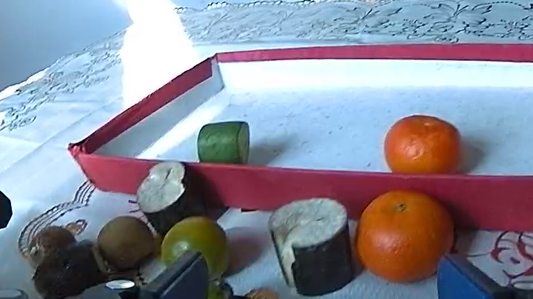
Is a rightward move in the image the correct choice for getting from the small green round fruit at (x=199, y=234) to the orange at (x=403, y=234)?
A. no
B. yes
B
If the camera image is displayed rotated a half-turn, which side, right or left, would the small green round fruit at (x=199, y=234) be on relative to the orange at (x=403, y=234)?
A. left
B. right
B
